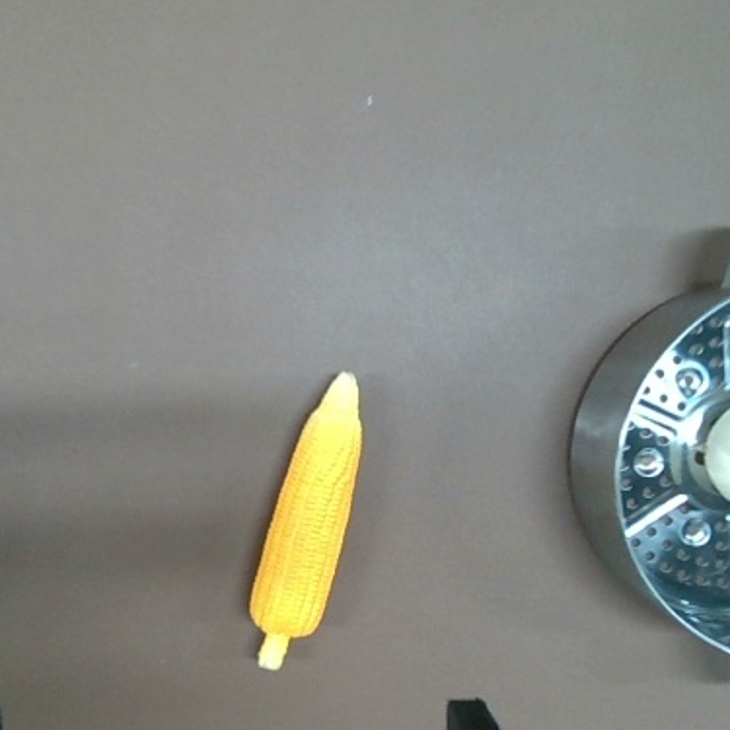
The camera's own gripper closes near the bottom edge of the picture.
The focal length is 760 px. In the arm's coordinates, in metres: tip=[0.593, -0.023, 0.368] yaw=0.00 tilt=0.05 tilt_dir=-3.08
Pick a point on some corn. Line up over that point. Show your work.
Corn: at (296, 571)
Going straight down, the gripper lands at: (281, 462)
Error right in the picture ≈ 0.010 m
Error up in the picture ≈ -0.068 m
Picture right, in the arm's axes = (cos(yaw), sin(yaw)) = (cos(0.00), sin(0.00)) = (1.000, 0.000)
Picture up, in the arm's axes = (-sin(yaw), cos(yaw)) = (0.000, 1.000)
Move = error right * picture right + error up * picture up = 0.010 * (1.000, 0.000) + (-0.068) * (0.000, 1.000) = (0.010, -0.068) m
Goal = tip + move = (0.593, -0.023) + (0.010, -0.068) = (0.603, -0.091) m
Length of the move = sqrt(0.010^2 + (-0.068)^2) = 0.069 m
Lined up to begin with (within 0.02 m)? 0.069 >= 0.02, so no
